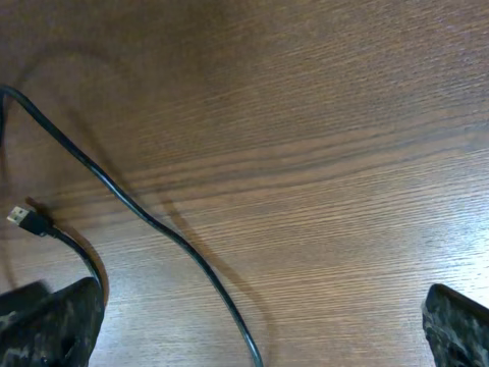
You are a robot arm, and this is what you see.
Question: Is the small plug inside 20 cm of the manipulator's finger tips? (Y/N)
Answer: N

